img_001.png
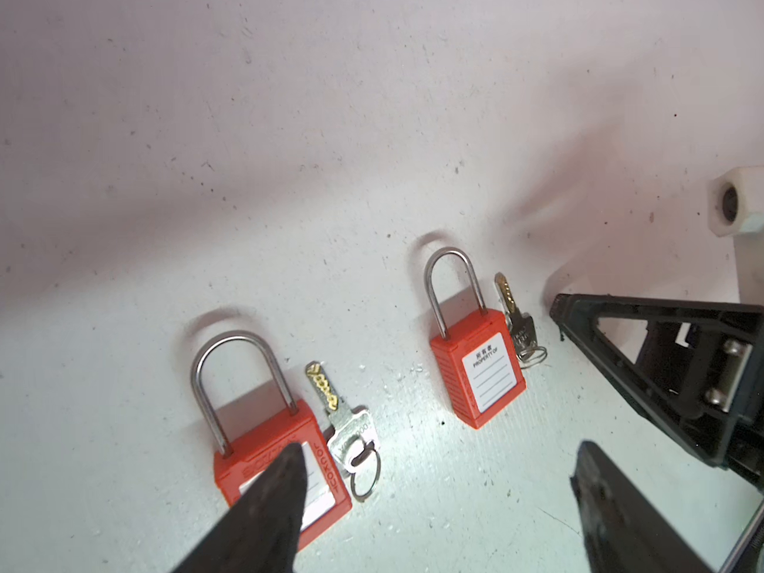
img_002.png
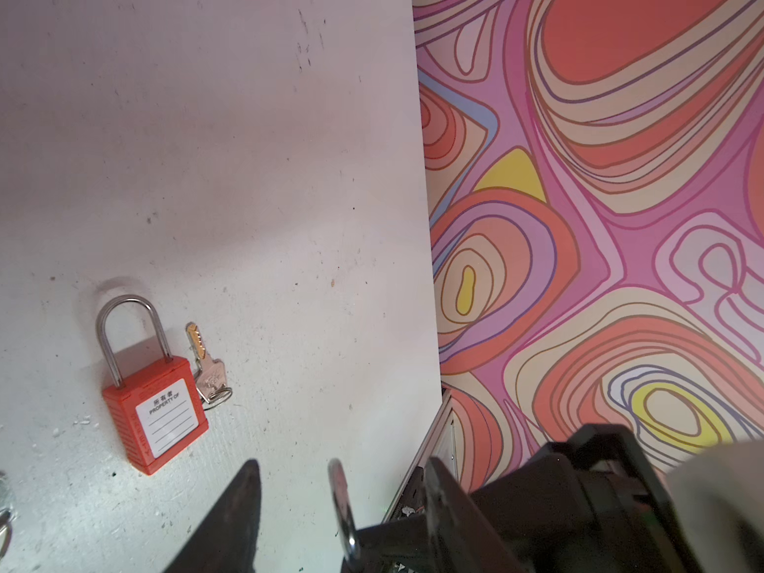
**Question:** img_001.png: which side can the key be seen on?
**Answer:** right

